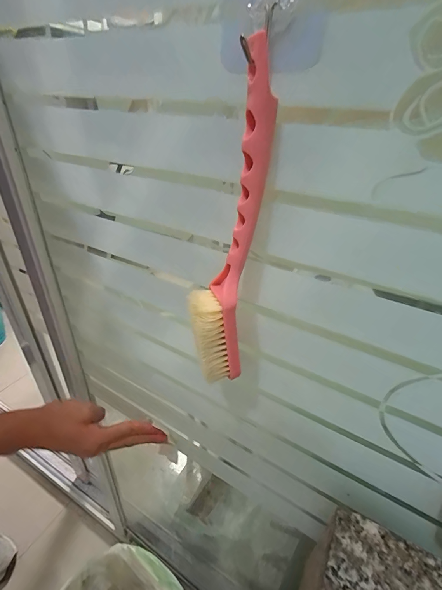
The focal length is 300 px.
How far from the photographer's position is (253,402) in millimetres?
280

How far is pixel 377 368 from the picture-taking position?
198 mm

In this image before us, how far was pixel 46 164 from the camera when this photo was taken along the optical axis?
27.8 centimetres

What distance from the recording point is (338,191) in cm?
16.4

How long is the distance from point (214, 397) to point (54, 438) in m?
0.200

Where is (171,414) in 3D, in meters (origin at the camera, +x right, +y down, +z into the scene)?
(-0.063, 0.153, 0.377)

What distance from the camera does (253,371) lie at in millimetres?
260

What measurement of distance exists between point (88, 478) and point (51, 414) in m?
0.748

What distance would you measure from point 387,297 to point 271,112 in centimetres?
12.2

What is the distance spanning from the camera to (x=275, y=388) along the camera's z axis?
258 mm

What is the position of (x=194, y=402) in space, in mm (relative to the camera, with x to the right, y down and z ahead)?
(-29, 121, 333)

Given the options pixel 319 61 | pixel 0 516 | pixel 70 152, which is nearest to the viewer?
pixel 319 61

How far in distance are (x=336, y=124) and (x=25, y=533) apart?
1.201 meters

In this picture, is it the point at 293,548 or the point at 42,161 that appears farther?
the point at 293,548

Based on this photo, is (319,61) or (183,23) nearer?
(319,61)

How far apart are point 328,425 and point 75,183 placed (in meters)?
0.306

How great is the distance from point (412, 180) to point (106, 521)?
3.486 ft

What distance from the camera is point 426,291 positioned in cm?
16.0

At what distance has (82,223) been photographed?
29.4cm

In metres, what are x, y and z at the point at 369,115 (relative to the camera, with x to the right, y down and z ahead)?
(0.070, -0.085, 0.140)

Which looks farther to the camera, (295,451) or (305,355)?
(295,451)

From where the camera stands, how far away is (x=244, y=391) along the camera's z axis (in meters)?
0.280

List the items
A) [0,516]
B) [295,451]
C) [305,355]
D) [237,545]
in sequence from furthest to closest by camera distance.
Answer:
[0,516], [237,545], [295,451], [305,355]
